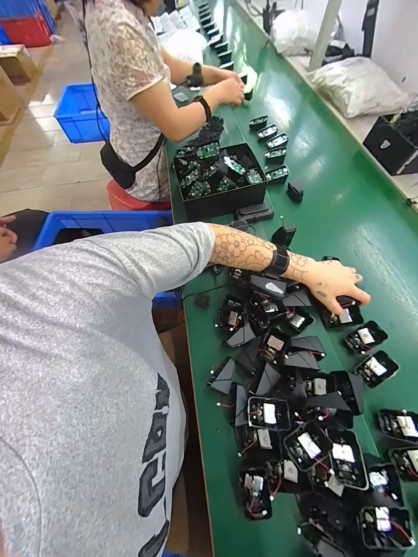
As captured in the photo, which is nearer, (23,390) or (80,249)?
(23,390)

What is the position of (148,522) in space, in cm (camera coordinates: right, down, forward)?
(-6.1, 24.8, 20.7)

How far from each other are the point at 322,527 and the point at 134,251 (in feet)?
1.575

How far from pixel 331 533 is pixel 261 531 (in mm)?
143

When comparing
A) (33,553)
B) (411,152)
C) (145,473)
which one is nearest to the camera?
(33,553)

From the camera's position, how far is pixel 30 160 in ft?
6.433

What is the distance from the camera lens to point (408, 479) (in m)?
0.321

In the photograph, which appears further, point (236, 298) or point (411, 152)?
point (411, 152)

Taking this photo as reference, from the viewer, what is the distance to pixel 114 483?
0.182 m

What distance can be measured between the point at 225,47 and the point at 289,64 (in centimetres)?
36.4

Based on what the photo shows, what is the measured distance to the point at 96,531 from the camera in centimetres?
15.7

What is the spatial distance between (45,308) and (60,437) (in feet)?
0.310

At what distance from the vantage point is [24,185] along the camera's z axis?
1.823 m

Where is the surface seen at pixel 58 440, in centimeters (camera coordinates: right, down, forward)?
(-10.6, 11.5, 14.5)

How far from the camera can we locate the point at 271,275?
38.6cm

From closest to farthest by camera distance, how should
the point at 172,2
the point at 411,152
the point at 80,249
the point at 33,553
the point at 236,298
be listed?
the point at 33,553 → the point at 80,249 → the point at 236,298 → the point at 411,152 → the point at 172,2

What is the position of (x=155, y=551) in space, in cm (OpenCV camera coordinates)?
(-5.5, 27.8, 20.9)

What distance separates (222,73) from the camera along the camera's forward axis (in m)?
0.894

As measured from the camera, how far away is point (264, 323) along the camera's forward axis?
0.446m

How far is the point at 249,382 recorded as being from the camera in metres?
0.406

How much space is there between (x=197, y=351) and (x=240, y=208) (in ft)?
1.332

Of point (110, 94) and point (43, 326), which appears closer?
point (43, 326)

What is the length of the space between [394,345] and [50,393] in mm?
559
